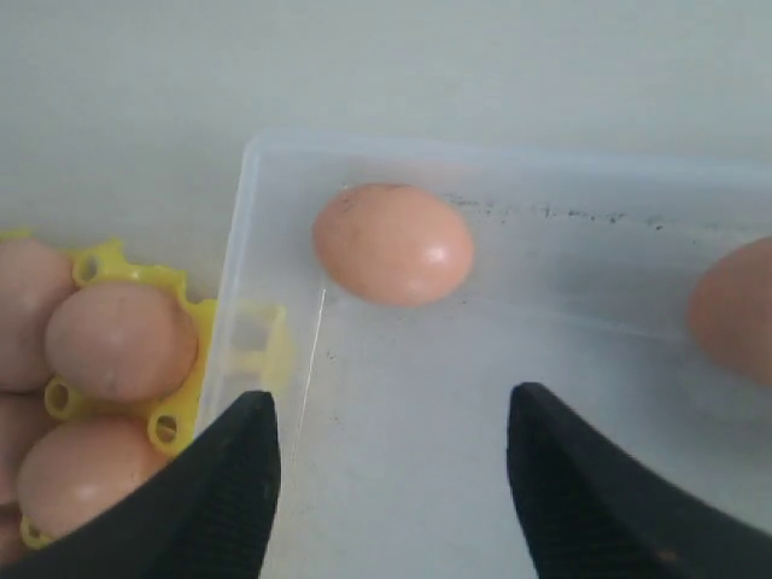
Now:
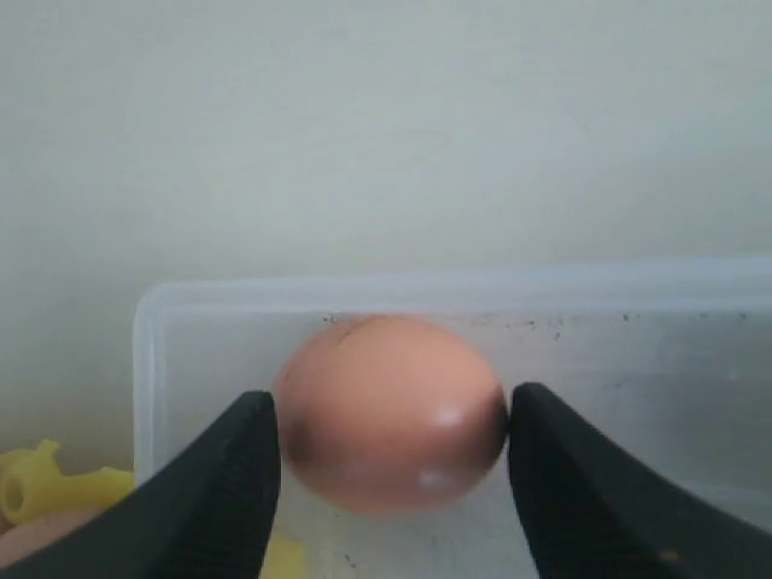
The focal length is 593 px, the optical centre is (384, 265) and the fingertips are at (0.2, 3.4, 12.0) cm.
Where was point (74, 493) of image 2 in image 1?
[131, 275]
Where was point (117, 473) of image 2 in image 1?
[165, 269]
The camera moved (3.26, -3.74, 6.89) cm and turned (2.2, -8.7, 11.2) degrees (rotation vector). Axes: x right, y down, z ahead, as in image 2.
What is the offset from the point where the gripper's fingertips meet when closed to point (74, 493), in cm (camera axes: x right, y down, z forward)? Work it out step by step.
In image 1: (131, 275)
Lens distortion: small
With the camera's turn undone = (131, 275) rotated by (-2.2, 8.7, -11.2) degrees = (239, 335)
Disparity in x = 239 − 74 = 165 px
Pixels from centre = 239 − 384 = -145 px
Depth = (focal length × move right − pixels from centre × move ahead) ÷ disparity = (593 × 3.26 − (-145) × 6.89) ÷ 165 = (1933.18 − (-999.05)) ÷ 165 = 2932.23 ÷ 165 = 17.8 cm
Right of the camera = (x − centre x) × depth ÷ focal length = (74 − 384) × 17.8 ÷ 593 = -9.3 cm
Down from the camera = (y − centre y) × depth ÷ focal length = (493 − 265) × 17.8 ÷ 593 = 6.8 cm
From the fingertips = (right, down, depth) − fingertips = (-9.3, 6.8, 17.8) − (0.2, 3.4, 12.0) = (-9.5, 3.4, 5.8) cm
Is that point where the fingertips would close? no
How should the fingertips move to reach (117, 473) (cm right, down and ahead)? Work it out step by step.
In image 1: (165, 269)
Lens distortion: small
With the camera's turn undone = (165, 269) rotated by (-2.2, 8.7, -11.2) degrees = (269, 323)
Disparity in x = 269 − 117 = 152 px
Pixels from centre = 269 − 384 = -115 px
Depth = (focal length × move right − pixels from centre × move ahead) ÷ disparity = (593 × 3.26 − (-115) × 6.89) ÷ 152 = (1933.18 − (-792.35)) ÷ 152 = 2725.53 ÷ 152 = 17.9 cm
Right of the camera = (x − centre x) × depth ÷ focal length = (117 − 384) × 17.9 ÷ 593 = -8.1 cm
Down from the camera = (y − centre y) × depth ÷ focal length = (473 − 265) × 17.9 ÷ 593 = 6.3 cm
From the fingertips = (right, down, depth) − fingertips = (-8.1, 6.3, 17.9) − (0.2, 3.4, 12.0) = (-8.3, 2.9, 5.9) cm
Is that point where the fingertips would close? no
